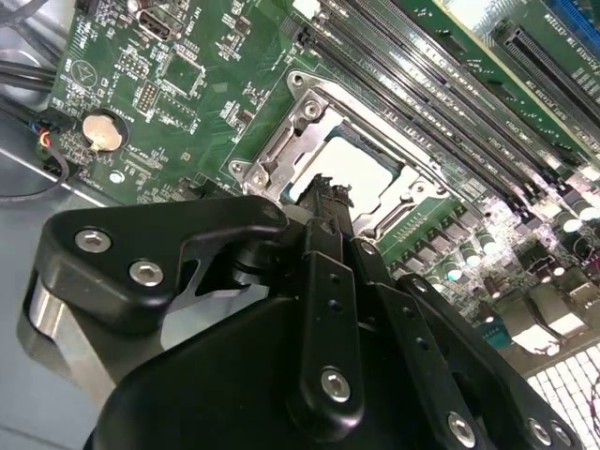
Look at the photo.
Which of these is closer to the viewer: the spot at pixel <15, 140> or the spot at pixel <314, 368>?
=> the spot at pixel <314, 368>
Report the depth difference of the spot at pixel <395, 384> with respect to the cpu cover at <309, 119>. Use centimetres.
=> about -9.9 centimeters
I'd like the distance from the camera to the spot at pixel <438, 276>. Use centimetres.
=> about 22.9 centimeters
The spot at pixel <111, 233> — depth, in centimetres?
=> about 7.4 centimeters
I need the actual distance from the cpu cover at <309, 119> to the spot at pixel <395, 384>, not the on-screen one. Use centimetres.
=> about 12.9 centimeters
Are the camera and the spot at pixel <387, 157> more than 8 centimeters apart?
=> yep
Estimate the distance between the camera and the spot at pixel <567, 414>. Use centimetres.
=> about 19.7 centimeters
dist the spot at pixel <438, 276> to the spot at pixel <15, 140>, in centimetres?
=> about 25.7 centimeters
